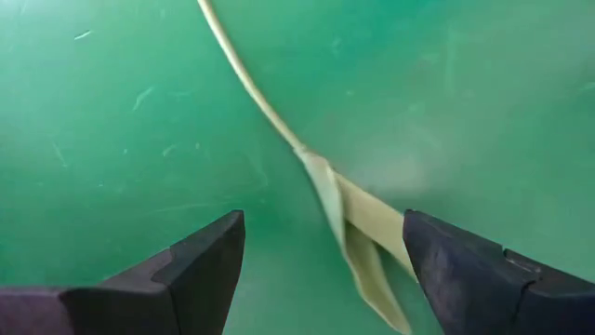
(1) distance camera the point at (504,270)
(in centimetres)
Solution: 6.3 cm
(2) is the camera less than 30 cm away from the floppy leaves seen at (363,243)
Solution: Yes
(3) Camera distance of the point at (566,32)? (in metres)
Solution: 0.159 m
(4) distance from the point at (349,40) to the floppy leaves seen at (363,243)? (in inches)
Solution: 4.0 in
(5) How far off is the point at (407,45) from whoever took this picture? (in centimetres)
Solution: 15.5 cm
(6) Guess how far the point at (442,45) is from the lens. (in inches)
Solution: 6.1 in
